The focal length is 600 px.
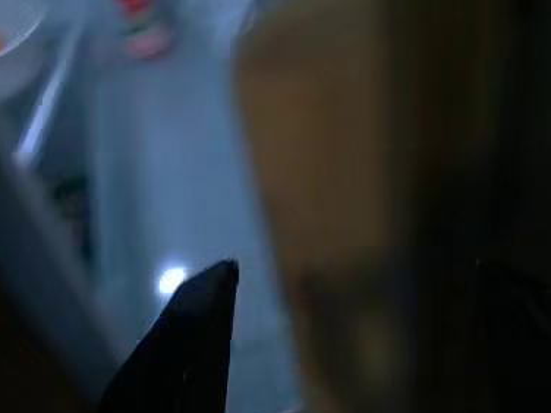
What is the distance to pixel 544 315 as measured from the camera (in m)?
0.081

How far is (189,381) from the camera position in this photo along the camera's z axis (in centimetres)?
7.8

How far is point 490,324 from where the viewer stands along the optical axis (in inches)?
3.81

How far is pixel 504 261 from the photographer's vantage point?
9.8 centimetres

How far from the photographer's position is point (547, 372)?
0.075 meters

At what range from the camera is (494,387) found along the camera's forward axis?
9.3 centimetres
